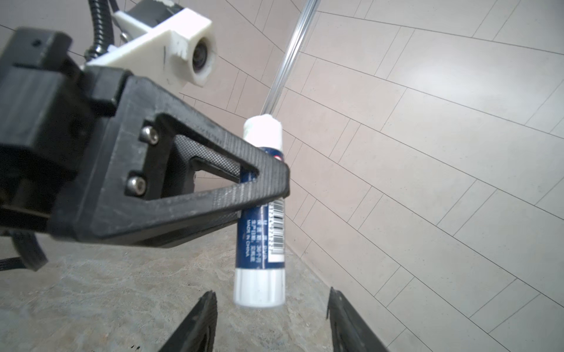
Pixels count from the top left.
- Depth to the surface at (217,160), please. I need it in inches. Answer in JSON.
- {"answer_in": 5}
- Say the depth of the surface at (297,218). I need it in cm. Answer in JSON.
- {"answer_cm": 74}
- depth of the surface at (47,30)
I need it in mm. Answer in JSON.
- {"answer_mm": 69}
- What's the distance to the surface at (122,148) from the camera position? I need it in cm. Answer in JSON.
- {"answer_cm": 8}
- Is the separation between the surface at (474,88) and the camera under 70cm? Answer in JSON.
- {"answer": true}
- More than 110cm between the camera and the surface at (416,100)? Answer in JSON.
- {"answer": false}
